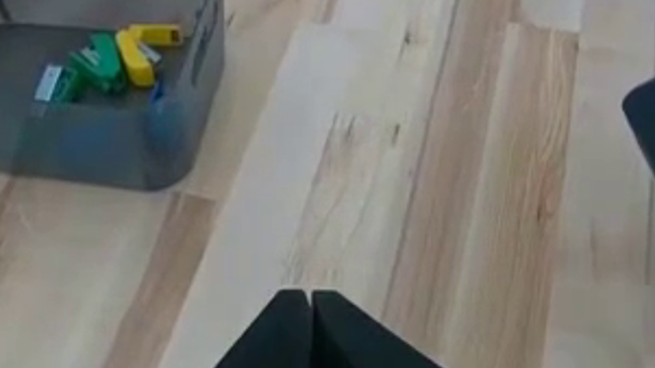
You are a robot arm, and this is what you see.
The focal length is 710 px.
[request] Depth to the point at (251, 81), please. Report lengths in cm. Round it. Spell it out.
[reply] forty-four centimetres
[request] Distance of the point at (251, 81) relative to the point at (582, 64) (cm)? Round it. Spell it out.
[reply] twenty centimetres
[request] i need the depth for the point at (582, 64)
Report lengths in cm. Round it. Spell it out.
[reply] forty-five centimetres
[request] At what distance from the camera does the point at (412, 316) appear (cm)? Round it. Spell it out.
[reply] thirty-six centimetres
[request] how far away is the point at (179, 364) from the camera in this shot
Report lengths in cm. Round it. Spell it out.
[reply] thirty-four centimetres
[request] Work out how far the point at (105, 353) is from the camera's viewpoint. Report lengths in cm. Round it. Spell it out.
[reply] thirty-four centimetres
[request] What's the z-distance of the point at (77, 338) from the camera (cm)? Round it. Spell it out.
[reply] thirty-five centimetres
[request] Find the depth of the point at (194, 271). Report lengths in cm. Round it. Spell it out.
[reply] thirty-seven centimetres
